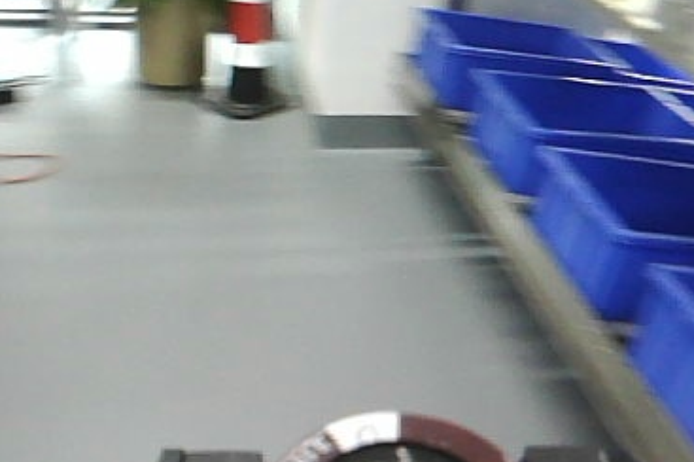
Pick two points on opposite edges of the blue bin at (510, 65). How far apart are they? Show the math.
True size ≈ 48.9 cm
Opposite edges: (418, 55), (614, 78)
Apparent size = √((614 − 418)² + (78 − 55)²) = 197 px
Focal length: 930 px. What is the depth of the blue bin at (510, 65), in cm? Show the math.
Distance = focal length × true size / apparent size = 930 × 48.9 / 197 = 230.8 cm
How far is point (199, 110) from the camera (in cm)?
293.7
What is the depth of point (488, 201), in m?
1.879
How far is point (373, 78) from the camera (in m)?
2.689
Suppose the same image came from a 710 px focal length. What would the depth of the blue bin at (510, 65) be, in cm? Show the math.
Distance = focal length × true size / apparent size = 710 × 48.9 / 197 = 176.2 cm
